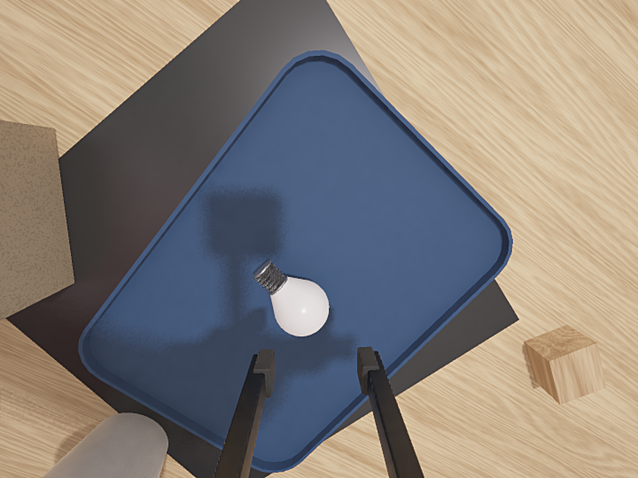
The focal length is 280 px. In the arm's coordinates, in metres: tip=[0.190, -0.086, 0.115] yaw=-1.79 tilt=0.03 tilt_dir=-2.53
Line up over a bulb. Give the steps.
Bulb: at (294, 301)
Going straight down, the gripper lands at: (313, 313)
Offset right in the picture ≈ -0.012 m
Offset up in the picture ≈ 0.008 m
Picture right, in the arm's axes = (cos(yaw), sin(yaw)) = (cos(-1.79), sin(-1.79)) = (-0.217, -0.976)
Picture up, in the arm's axes = (-sin(yaw), cos(yaw)) = (0.976, -0.217)
Move = offset right × picture right + offset up × picture up = -0.012 × (-0.217, -0.976) + 0.008 × (0.976, -0.217) = (0.010, 0.010) m
Target = tip + move = (0.190, -0.086) + (0.010, 0.010) = (0.200, -0.076) m
Length of the move = √(0.010² + 0.010²) = 0.014 m
Lined up to begin with (within 0.02 m)? 0.014 < 0.02, so yes
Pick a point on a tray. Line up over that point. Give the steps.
Tray: at (318, 221)
Going straight down, the gripper lands at: (313, 313)
Offset right in the picture ≈ 0.006 m
Offset up in the picture ≈ 0.053 m
Picture right, in the arm's axes = (cos(yaw), sin(yaw)) = (cos(-1.79), sin(-1.79)) = (-0.217, -0.976)
Picture up, in the arm's axes = (-sin(yaw), cos(yaw)) = (0.976, -0.217)
Move = offset right × picture right + offset up × picture up = 0.006 × (-0.217, -0.976) + 0.053 × (0.976, -0.217) = (0.050, -0.017) m
Target = tip + move = (0.190, -0.086) + (0.050, -0.017) = (0.240, -0.103) m
Length of the move = √(0.050² + (-0.017)²) = 0.053 m
Lined up to begin with (within 0.02 m)? 0.053 ≥ 0.02, so no
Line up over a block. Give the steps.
Block: at (565, 364)
Going straight down, the gripper lands at: (313, 313)
Offset right in the picture ≈ 0.194 m
Offset up in the picture ≈ -0.058 m
Picture right, in the arm's axes = (cos(yaw), sin(yaw)) = (cos(-1.79), sin(-1.79)) = (-0.217, -0.976)
Picture up, in the arm's axes = (-sin(yaw), cos(yaw)) = (0.976, -0.217)
Move = offset right × picture right + offset up × picture up = 0.194 × (-0.217, -0.976) + (-0.058) × (0.976, -0.217) = (-0.099, -0.177) m
Target = tip + move = (0.190, -0.086) + (-0.099, -0.177) = (0.091, -0.263) m
Length of the move = √((-0.099)² + (-0.177)²) = 0.203 m
Lined up to begin with (within 0.02 m)? 0.203 ≥ 0.02, so no
